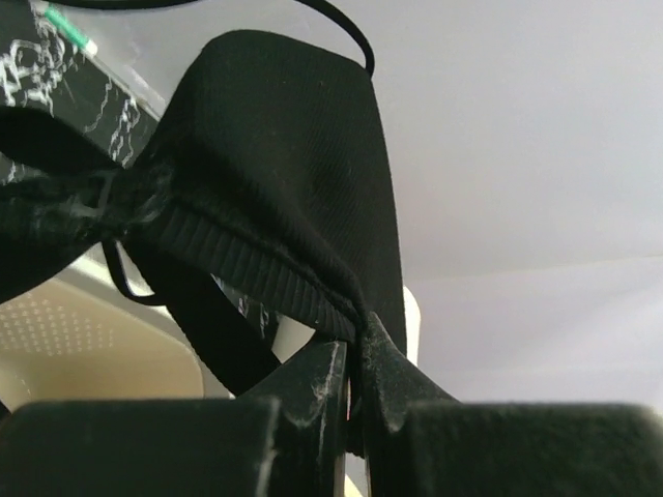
I'm trying to figure out if pixel (611, 246) or pixel (557, 101) is closer to the camera. Which?
In this photo, of pixel (611, 246) and pixel (557, 101), the one closer to the camera is pixel (557, 101).

How far do you reckon pixel (171, 35) is from pixel (571, 298) (m)?
Taking depth into account, pixel (171, 35) and pixel (571, 298) are 0.933m apart.

Is pixel (171, 35) nearer to the camera than pixel (571, 298), or the other way round?
Between pixel (571, 298) and pixel (171, 35), the lens is nearest to pixel (171, 35).

How far into the scene is pixel (483, 311), counting from the camera (m)?
The camera sees pixel (483, 311) at a depth of 1.052m.

Say the depth of pixel (647, 42). Measure in m.
The range from the camera to pixel (647, 42) is 0.507m.

